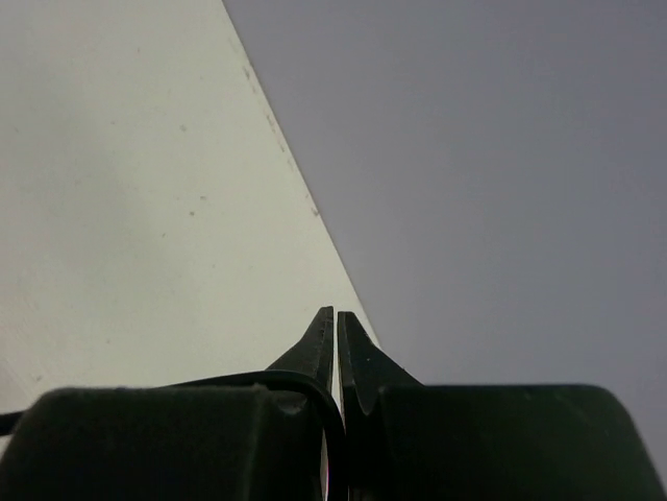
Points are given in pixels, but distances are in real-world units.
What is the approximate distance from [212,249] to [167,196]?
8.4cm

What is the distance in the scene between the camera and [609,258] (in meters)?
0.464

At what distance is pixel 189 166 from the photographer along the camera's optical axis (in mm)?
510

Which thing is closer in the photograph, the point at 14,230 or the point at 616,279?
the point at 14,230

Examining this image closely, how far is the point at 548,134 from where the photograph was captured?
43.8 cm

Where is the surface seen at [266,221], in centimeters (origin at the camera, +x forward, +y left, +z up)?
(58.9, 10.4, 4.5)

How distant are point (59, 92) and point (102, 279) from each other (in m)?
0.195

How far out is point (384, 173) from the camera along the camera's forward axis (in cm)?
57.3

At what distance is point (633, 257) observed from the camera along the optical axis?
450 mm

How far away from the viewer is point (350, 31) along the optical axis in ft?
1.651

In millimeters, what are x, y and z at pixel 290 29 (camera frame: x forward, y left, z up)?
(545, 65, 299)

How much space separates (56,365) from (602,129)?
580 mm

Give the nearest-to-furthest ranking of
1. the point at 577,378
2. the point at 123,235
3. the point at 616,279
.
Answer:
the point at 123,235 → the point at 616,279 → the point at 577,378

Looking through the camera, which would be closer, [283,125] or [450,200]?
[450,200]

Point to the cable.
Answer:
(302, 386)

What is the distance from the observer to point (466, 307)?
605 mm

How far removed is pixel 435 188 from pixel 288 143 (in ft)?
0.803

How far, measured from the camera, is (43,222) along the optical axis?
0.388 metres
